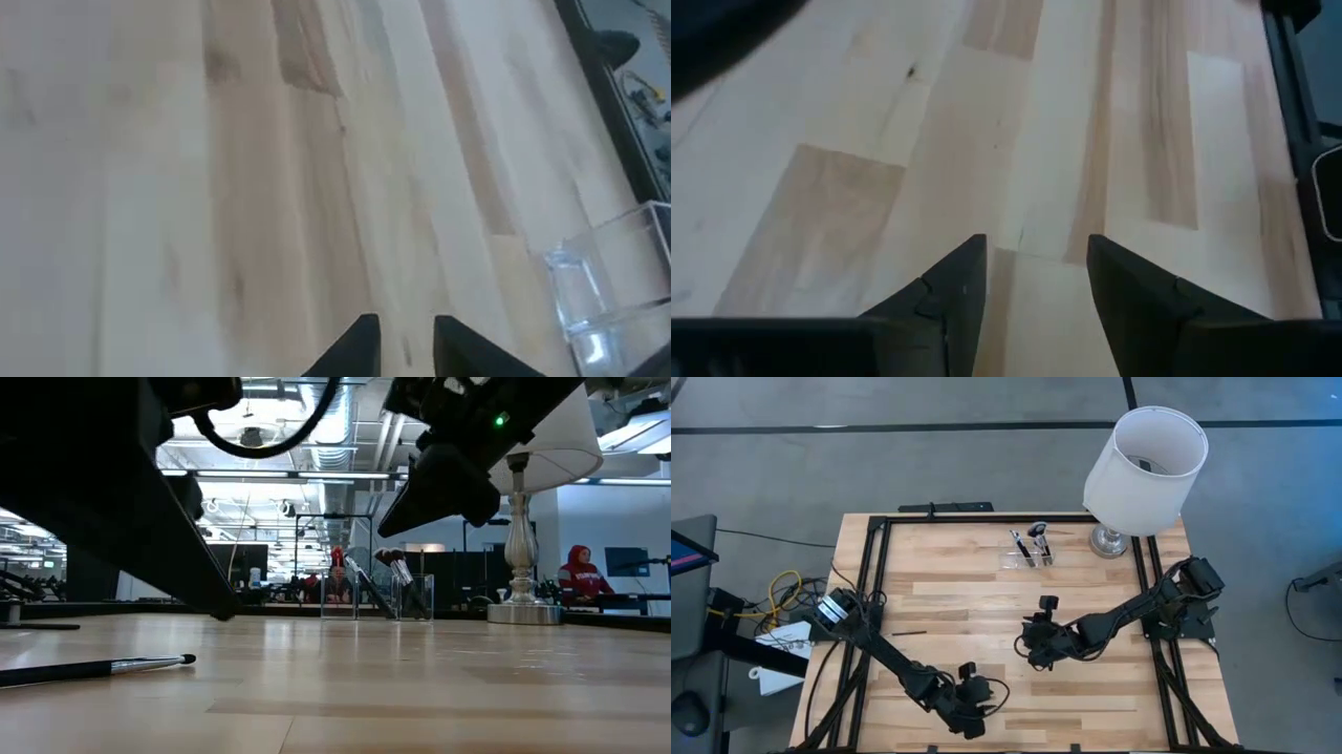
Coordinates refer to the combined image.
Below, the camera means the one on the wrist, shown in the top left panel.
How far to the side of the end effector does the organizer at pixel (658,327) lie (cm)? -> right by 16.3 cm
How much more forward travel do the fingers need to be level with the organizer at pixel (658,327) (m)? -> 0.141 m
